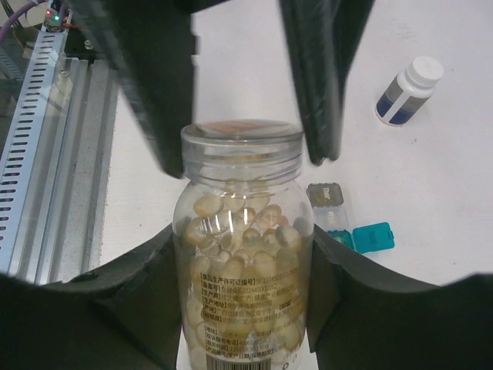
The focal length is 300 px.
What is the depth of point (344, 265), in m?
0.086
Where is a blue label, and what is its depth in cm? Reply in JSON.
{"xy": [404, 112], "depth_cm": 39.9}
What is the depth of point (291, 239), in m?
0.092
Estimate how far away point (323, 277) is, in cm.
9.6
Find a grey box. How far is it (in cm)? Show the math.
Location: (324, 193)
Opposite edges: (324, 184), (325, 206)
Apparent size = √((325 − 324)² + (206 − 184)²) = 22 px
Physical size ≈ 2.7 cm
Depth = focal length × physical size ÷ apparent size = 300 × 2.7 ÷ 22 = 36.8 cm
